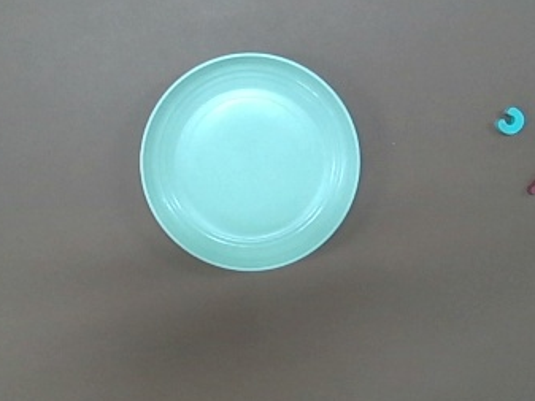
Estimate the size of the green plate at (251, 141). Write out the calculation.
Physical size ≈ 19.7 cm
Edge pixels: (140, 162), (359, 162)
Apparent size = 359 − 140 = 219 px
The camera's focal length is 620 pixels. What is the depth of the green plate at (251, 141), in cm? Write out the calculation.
Distance = focal length × physical size / apparent size = 620 × 19.7 / 219 = 55.8 cm
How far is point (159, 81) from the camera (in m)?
0.564
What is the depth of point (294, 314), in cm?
60.1
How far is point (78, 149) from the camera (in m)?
0.573
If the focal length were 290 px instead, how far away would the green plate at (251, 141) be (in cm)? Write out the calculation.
Distance = focal length × physical size / apparent size = 290 × 19.7 / 219 = 26.1 cm
